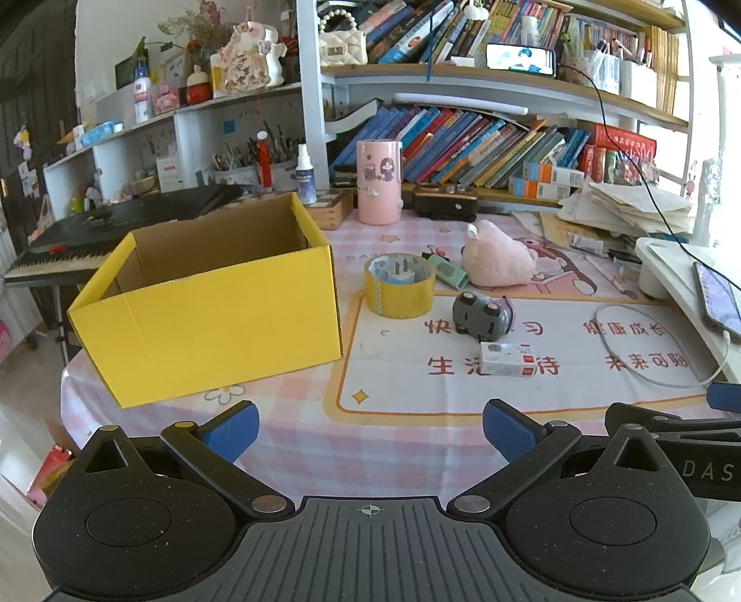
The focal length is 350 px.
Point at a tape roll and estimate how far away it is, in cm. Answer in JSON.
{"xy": [389, 299], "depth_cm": 37.7}
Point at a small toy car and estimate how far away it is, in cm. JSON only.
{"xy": [485, 318], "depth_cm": 33.2}
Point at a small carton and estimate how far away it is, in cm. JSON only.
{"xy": [500, 358], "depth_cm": 30.2}
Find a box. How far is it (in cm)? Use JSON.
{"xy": [225, 297], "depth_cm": 25.4}
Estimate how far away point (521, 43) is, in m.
0.530
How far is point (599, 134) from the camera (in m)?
0.643
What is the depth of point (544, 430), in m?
0.093
